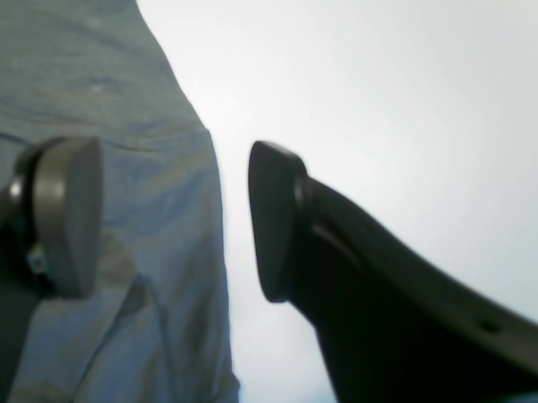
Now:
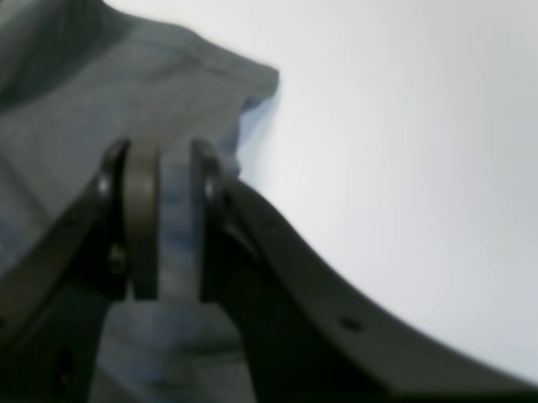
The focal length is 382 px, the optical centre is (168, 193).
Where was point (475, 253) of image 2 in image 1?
[319, 93]
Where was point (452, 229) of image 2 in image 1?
[300, 77]
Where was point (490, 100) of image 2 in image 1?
out of view
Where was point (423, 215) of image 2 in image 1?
[276, 68]
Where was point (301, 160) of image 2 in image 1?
[170, 33]
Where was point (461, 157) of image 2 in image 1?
[304, 17]
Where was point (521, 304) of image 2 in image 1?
[356, 127]
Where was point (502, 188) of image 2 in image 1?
[339, 39]
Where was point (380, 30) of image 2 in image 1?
out of view
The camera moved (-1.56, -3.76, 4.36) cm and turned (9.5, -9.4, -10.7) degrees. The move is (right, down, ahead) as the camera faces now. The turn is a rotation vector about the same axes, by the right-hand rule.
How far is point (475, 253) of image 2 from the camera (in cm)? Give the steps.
In image 1: (319, 93)
Lens distortion: small
Without the rotation = (319, 93) rotated by (-9.5, 9.4, 10.7) degrees = (404, 190)
Shift in x = 404 - 475 = -71 px
Pixels from centre = 404 - 168 = 236 px
Depth = (focal length × move right - pixels from centre × move ahead) / shift = (382 × (-1.56) - 236 × 4.36) / (-71) = (-595.92 - 1028.96) / (-71) = -1624.88 / (-71) = 22.9 cm
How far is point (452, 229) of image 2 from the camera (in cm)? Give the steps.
In image 1: (300, 77)
Lens distortion: small
Without the rotation = (300, 77) rotated by (-9.5, 9.4, 10.7) degrees = (384, 170)
Shift in x = 384 - 452 = -68 px
Pixels from centre = 384 - 168 = 216 px
Depth = (focal length × move right - pixels from centre × move ahead) / shift = (382 × (-1.56) - 216 × 4.36) / (-68) = (-595.92 - 941.76) / (-68) = -1537.68 / (-68) = 22.6 cm
